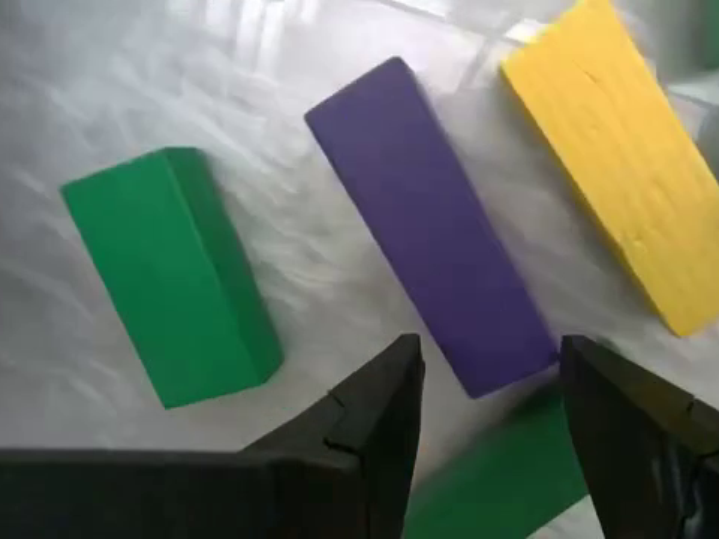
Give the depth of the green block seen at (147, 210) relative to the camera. 11.2 centimetres.
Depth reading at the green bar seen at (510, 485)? Maybe 12.4 centimetres.
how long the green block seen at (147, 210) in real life I make the green block seen at (147, 210) about 6.0 centimetres.
